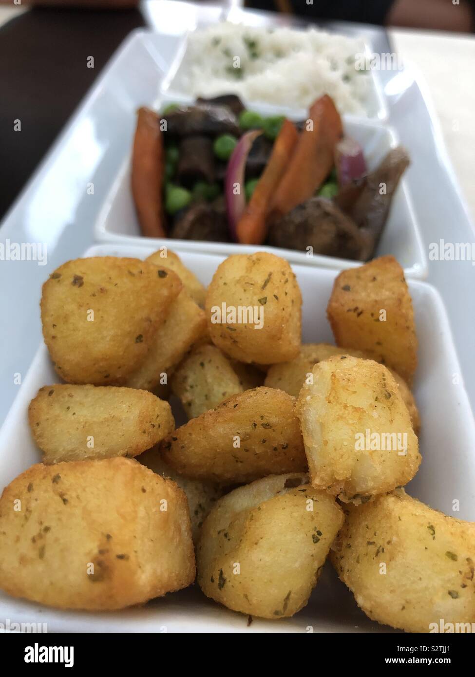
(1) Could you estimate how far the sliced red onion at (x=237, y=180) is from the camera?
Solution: 328 millimeters
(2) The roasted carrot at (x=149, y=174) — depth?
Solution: 331 millimeters
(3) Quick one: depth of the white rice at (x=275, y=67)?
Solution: 423 millimeters
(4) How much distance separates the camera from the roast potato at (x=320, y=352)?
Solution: 247 millimeters
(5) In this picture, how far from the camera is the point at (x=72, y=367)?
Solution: 234 millimeters
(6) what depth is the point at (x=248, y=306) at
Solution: 236 millimeters
